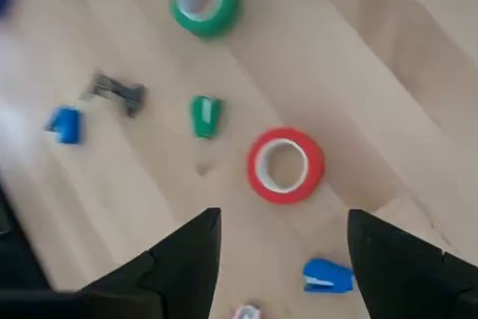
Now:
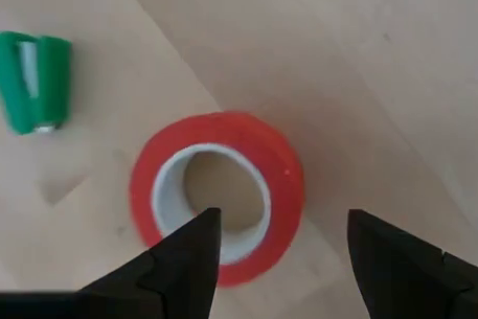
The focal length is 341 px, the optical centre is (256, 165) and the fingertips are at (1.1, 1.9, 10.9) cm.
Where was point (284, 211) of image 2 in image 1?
[313, 172]
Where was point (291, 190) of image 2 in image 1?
[318, 164]
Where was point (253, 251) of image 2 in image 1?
[297, 188]
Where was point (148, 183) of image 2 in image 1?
[255, 158]
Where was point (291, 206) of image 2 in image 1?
[317, 171]
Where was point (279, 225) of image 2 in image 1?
[310, 176]
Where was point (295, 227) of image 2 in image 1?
[319, 181]
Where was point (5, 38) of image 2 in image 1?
[200, 97]
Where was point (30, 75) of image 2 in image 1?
[206, 113]
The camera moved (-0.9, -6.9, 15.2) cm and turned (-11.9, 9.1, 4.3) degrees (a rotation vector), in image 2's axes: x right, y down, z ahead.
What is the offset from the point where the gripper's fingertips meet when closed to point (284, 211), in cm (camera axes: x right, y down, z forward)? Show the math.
Same point in image 1: (313, 172)
Lens distortion: small
Corrected for the turn = (313, 172) rotated by (11.9, -9.1, -4.3) degrees = (256, 98)
Shift in y = 98 - 211 = -113 px
Pixels from centre = 98 - 165 = -67 px
Depth = (focal length * move down - pixels from centre * move ahead) / shift = (341 * (-6.9) - (-67) * 15.2) / (-113) = (-2352.9 - (-1018.4)) / (-113) = -1334.5 / (-113) = 11.8 cm
Right of the camera = (x - centre x) * depth / focal length = (284 - 256) * 11.8 / 341 = 1.0 cm
Down from the camera = (y - centre y) * depth / focal length = (211 - 165) * 11.8 / 341 = 1.6 cm
Offset = (right, down, depth) - fingertips = (1.0, 1.6, 11.8) - (1.1, 1.9, 10.9) = (-0.1, -0.3, 0.9) cm
Would the fingertips close on that exact spot? maybe
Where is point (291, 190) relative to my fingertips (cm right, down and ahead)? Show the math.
Same point in image 1: (318, 164)
Lens distortion: small
Corrected for the turn = (318, 164) rotated by (11.9, -9.1, -4.3) degrees = (261, 90)
Shift in y = 90 - 190 = -100 px
Pixels from centre = 90 - 165 = -75 px
Depth = (focal length * move down - pixels from centre * move ahead) / shift = (341 * (-6.9) - (-75) * 15.2) / (-100) = (-2352.9 - (-1140)) / (-100) = -1212.9 / (-100) = 12.1 cm
Right of the camera = (x - centre x) * depth / focal length = (291 - 256) * 12.1 / 341 = 1.2 cm
Down from the camera = (y - centre y) * depth / focal length = (190 - 165) * 12.1 / 341 = 0.9 cm
Offset = (right, down, depth) - fingertips = (1.2, 0.9, 12.1) - (1.1, 1.9, 10.9) = (0.1, -1.0, 1.2) cm
Would the fingertips close on that exact spot? maybe
